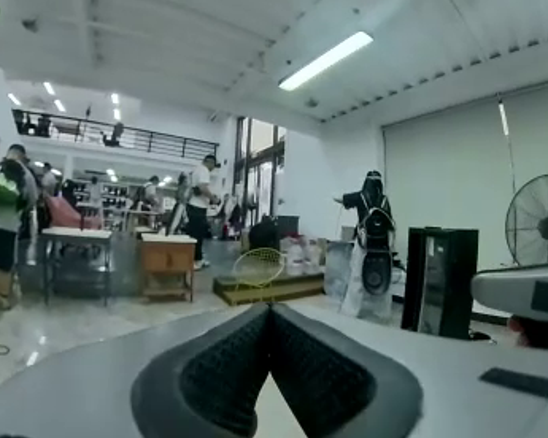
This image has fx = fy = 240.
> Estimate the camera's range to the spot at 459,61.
approx. 197 cm
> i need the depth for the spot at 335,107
approx. 353 cm
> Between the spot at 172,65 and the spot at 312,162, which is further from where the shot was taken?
the spot at 312,162
